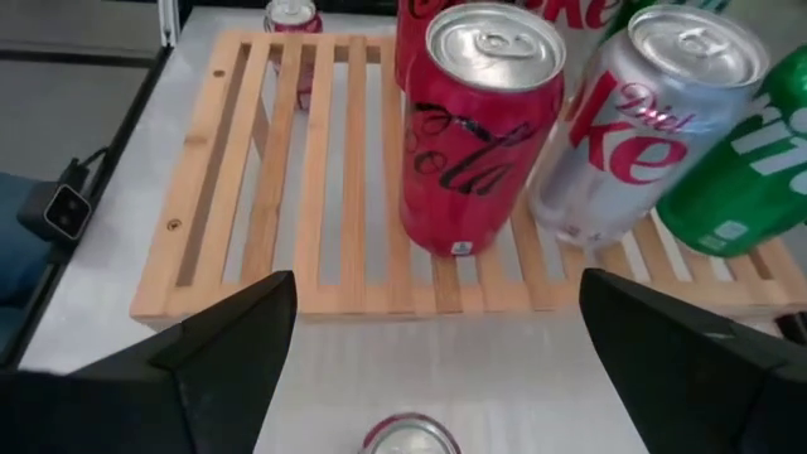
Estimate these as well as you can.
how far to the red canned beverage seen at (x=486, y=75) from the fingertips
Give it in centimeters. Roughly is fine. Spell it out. Eight centimetres.
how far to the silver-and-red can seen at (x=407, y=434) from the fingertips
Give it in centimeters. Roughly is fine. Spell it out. Sixteen centimetres.
